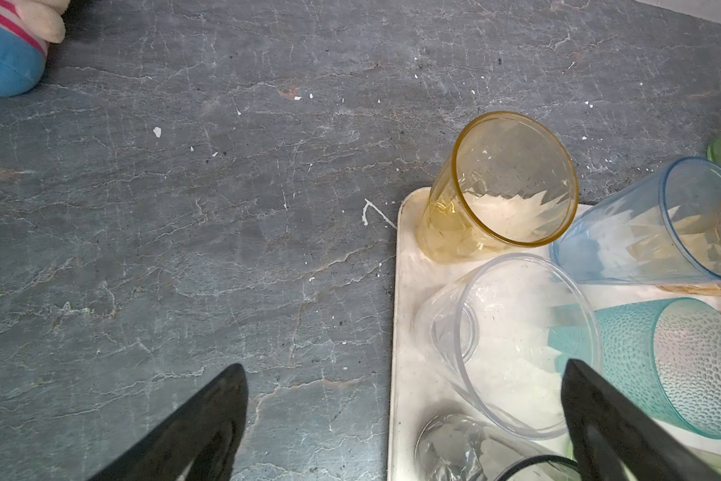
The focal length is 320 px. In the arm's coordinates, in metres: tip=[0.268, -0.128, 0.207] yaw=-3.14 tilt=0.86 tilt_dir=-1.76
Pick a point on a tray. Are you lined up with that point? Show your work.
Tray: pixel (423, 396)
Going straight down, the gripper lands at: (354, 355)
Gap right in the image ~ 0.060 m
Gap up in the image ~ -0.031 m
Image right, in the arm's axes = (cos(yaw), sin(yaw)) = (cos(-3.14), sin(-3.14)) = (-1.000, -0.002)
Image up, in the arm's axes = (-sin(yaw), cos(yaw)) = (0.002, -1.000)
Move = gap right * image right + gap up * image up = 0.060 * (-1.000, -0.002) + (-0.031) * (0.002, -1.000) = (-0.060, 0.031) m
Goal = tip + move = (0.268, -0.128) + (-0.060, 0.031) = (0.208, -0.097) m
Distance to move = sqrt((-0.060)**2 + 0.031**2) = 0.068 m
Lined up (within 0.02 m)? 0.068 >= 0.02, so no
